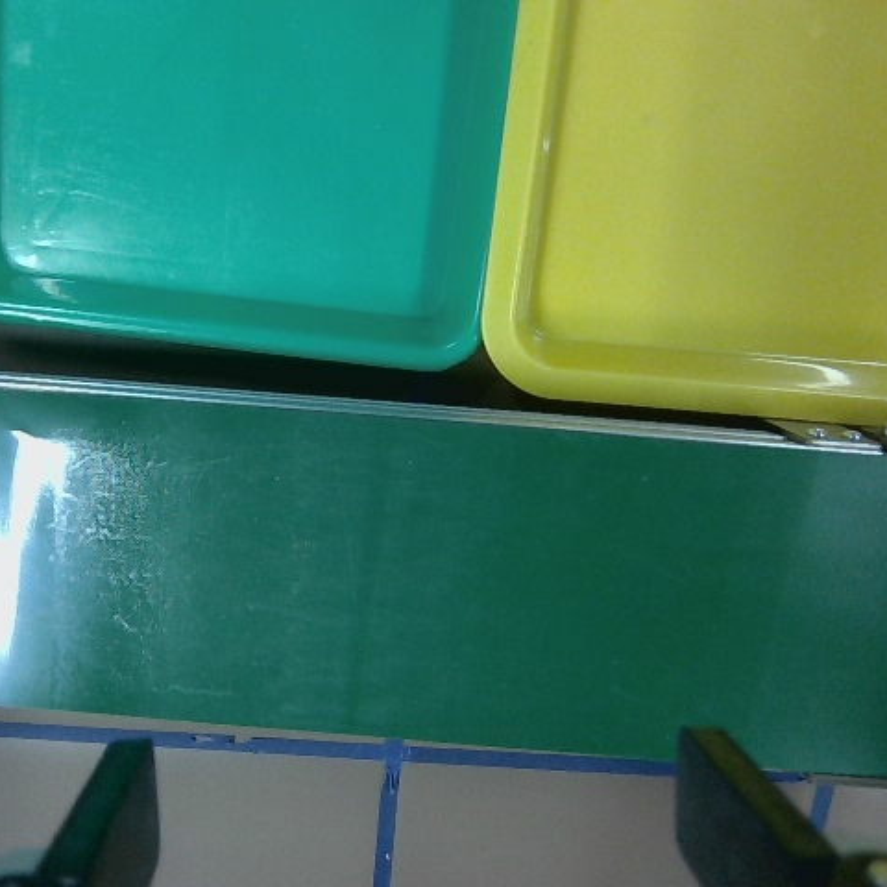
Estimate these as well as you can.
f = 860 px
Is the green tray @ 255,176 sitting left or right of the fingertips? It's left for the green tray @ 255,176.
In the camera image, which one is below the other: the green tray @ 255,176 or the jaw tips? In the camera image, the jaw tips are below the green tray @ 255,176.
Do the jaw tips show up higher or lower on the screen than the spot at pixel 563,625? In the 2D image, the jaw tips appear lower than the spot at pixel 563,625.
